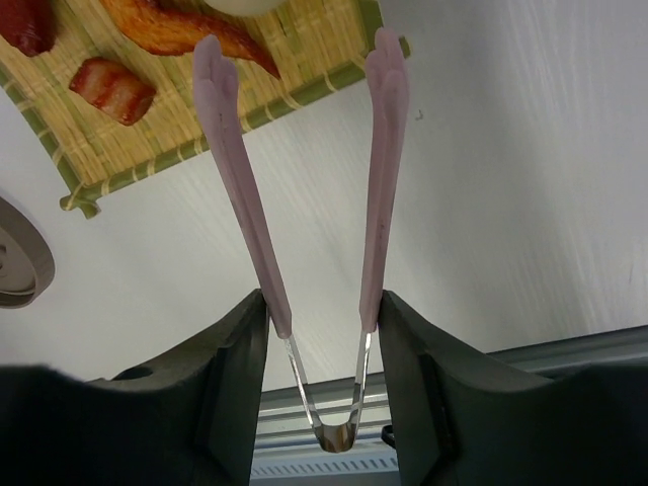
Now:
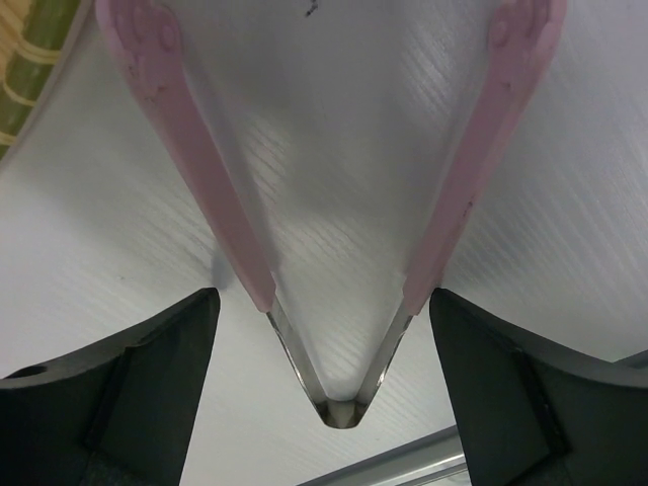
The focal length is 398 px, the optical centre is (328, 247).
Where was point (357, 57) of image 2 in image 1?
[430, 146]
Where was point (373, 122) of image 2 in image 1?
[426, 176]
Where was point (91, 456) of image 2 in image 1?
on the gripper
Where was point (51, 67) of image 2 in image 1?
[295, 109]
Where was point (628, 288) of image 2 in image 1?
[527, 301]
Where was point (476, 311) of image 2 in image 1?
on the gripper
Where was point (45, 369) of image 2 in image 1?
on the gripper
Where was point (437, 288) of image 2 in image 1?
on the gripper
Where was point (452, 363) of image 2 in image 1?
on the gripper
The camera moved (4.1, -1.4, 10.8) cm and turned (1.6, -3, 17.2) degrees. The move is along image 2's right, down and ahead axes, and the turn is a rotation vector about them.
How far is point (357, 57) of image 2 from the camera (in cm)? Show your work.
Same point in image 1: (430, 146)
Lens distortion: small
Corrected for the turn = (430, 146) rotated by (-1.6, 3, -17.2) degrees = (418, 128)
Disparity in y = 128 - 57 = 71 px
Pixels from centre = 128 - 247 = -119 px
Depth = (focal length * move down - pixels from centre * move ahead) / disparity = (398 * (-1.4) - (-119) * 10.8) / 71 = (-557.2 - (-1285.2)) / 71 = 728 / 71 = 10.3 cm
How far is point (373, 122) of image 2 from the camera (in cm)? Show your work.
Same point in image 1: (426, 176)
Lens distortion: small
Corrected for the turn = (426, 176) rotated by (-1.6, 3, -17.2) degrees = (423, 157)
Disparity in x = 423 - 373 = 50 px
Pixels from centre = 423 - 328 = 95 px
Depth = (focal length * move right - pixels from centre * move ahead) / disparity = (398 * 4.1 - 95 * 10.8) / 50 = (1631.8 - 1026) / 50 = 605.8 / 50 = 12.1 cm
